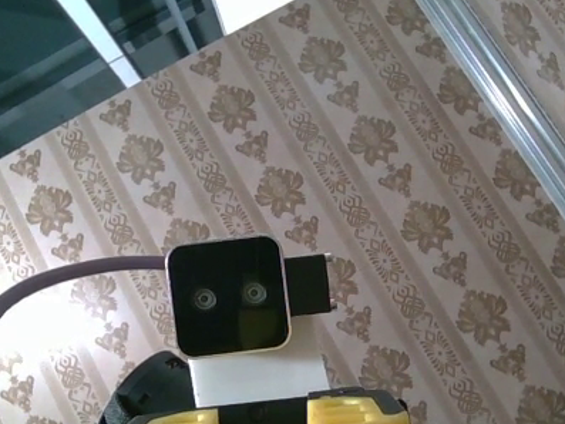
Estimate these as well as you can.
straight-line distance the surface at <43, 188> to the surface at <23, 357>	22.7 cm
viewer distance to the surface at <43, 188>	76.5 cm
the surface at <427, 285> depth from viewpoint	70.1 cm
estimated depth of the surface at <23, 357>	71.5 cm
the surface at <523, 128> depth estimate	71.5 cm
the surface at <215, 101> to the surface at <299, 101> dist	11.5 cm
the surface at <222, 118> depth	77.3 cm
